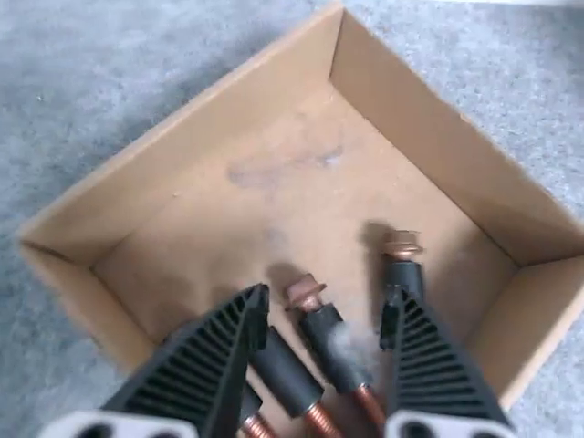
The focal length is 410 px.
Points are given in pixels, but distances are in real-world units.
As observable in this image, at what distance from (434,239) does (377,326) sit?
2.11 inches

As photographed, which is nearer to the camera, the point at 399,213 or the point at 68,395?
the point at 68,395

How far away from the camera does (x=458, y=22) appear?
255 millimetres

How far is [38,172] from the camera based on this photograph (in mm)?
195

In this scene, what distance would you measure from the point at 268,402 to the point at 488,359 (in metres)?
0.092

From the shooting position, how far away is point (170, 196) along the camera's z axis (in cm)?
19.1

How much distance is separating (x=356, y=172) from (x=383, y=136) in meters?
0.027

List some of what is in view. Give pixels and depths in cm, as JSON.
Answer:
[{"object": "grey worktop", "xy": [83, 54], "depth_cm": 21.4}, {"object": "cardboard box", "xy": [182, 165], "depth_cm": 17.8}]

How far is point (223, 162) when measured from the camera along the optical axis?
20.1cm

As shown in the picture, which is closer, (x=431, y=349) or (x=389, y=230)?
(x=431, y=349)

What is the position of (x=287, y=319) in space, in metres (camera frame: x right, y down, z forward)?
(-0.007, 0.046, 0.187)

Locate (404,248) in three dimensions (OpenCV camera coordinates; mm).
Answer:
(47, 14, 190)

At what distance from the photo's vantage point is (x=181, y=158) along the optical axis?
0.172m

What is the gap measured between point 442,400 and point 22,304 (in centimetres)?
17.7

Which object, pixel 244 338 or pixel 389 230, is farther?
pixel 389 230

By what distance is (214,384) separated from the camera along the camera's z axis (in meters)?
0.091

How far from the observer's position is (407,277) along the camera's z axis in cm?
18.7

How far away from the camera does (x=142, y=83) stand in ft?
0.700
